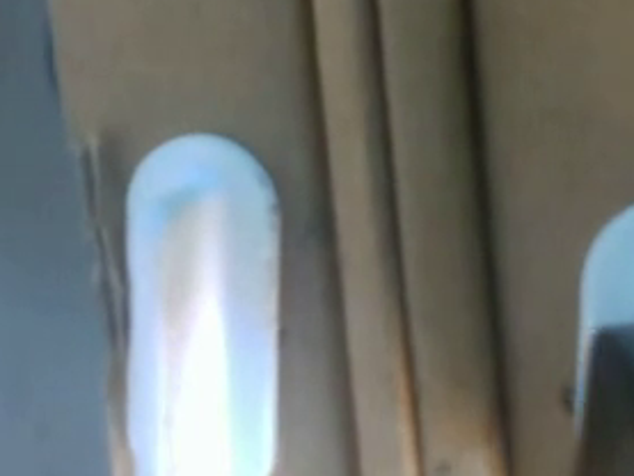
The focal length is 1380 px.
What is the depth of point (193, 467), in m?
0.13
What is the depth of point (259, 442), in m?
0.13
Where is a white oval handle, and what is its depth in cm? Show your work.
Location: (200, 321)
Edges: (129, 323), (278, 323)
Size in pixels = 278 - 129 = 149 px
Physical size ~ 1.4 cm
Distance = focal length * physical size / size in pixels = 1380 * 1.4 / 149 = 13.0 cm
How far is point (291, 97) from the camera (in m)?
0.12
